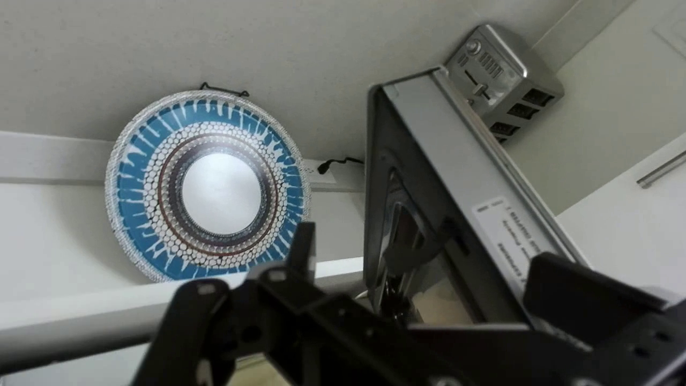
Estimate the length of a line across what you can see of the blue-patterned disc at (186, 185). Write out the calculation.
Physical span ≈ 41.0 cm
Edges: (106, 196), (301, 170)
Span in pixels = √((301 − 106)² + (196 − 170)²) = 197 px
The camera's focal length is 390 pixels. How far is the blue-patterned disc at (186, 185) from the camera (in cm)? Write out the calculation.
Distance = focal length × physical span / span in pixels = 390 × 41.0 / 197 = 81.2 cm
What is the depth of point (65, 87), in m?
0.680
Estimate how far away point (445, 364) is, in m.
0.074
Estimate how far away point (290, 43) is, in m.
0.787
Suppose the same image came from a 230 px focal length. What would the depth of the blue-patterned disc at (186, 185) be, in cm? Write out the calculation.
Distance = focal length × physical span / span in pixels = 230 × 41.0 / 197 = 47.9 cm
